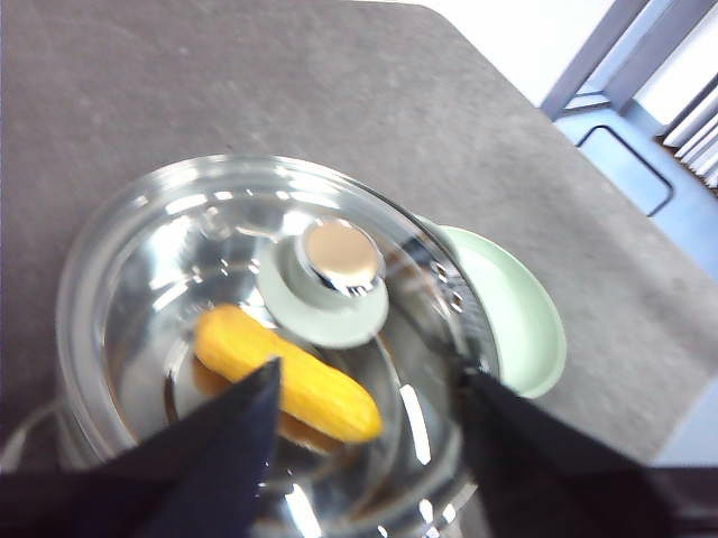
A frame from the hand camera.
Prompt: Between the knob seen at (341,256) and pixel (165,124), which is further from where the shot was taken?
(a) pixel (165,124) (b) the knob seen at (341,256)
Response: a

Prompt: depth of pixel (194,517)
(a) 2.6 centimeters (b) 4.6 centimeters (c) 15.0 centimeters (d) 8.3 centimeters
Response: d

